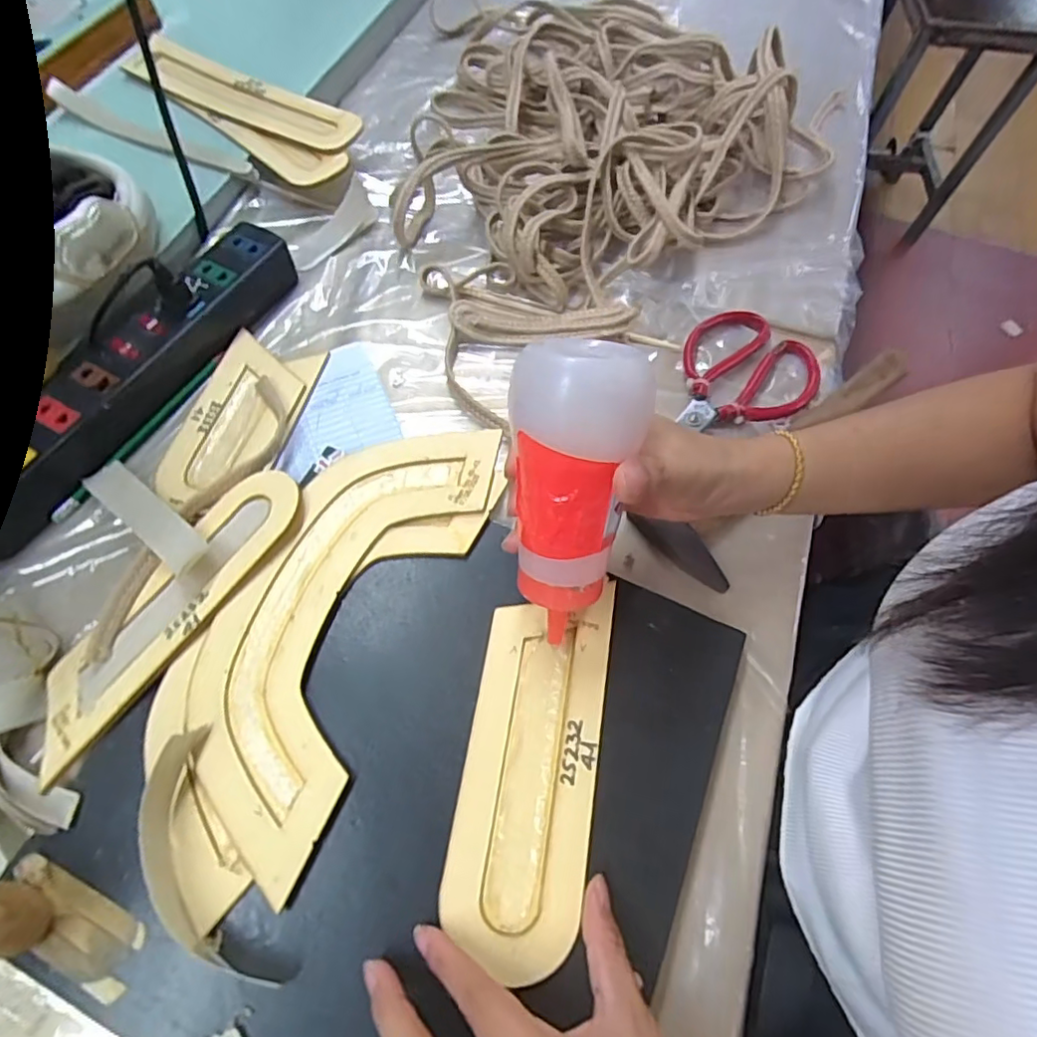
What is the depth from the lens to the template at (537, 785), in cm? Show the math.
Edges: (542, 615), (493, 979)
Physical size parallel to the image plane ≈ 19.9 cm
Size in the image = √((542 - 493)² + (979 - 615)²) = 367 px
Focal length ≈ 600 px
Depth = focal length × physical size / size in the image = 600 × 19.9 / 367 = 32.5 cm
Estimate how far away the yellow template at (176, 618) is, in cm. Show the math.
Edges: (297, 485), (39, 777)
Physical size parallel to the image plane ≈ 23.2 cm
Size in the image = √((297 - 39)² + (777 - 485)²) = 390 px
Depth = focal length × physical size / size in the image = 600 × 23.2 / 390 = 35.7 cm
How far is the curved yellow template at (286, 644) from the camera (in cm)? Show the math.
Edges: (494, 432), (258, 886)
Physical size parallel to the image plane ≈ 30.1 cm
Size in the image = √((494 - 258)² + (886 - 432)²) = 512 px
Depth = focal length × physical size / size in the image = 600 × 30.1 / 512 = 35.3 cm
